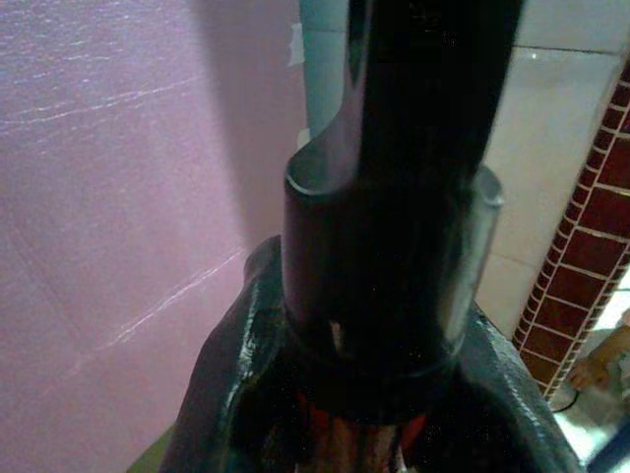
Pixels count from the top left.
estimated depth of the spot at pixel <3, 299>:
0.214 meters
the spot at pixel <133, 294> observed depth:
0.281 meters
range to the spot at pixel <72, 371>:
0.258 meters
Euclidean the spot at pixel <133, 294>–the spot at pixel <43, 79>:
0.144 meters
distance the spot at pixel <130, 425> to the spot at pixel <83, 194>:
0.187 meters
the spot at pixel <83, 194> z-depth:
0.235 meters
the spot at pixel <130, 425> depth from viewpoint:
0.310 meters
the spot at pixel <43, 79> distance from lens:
0.204 meters
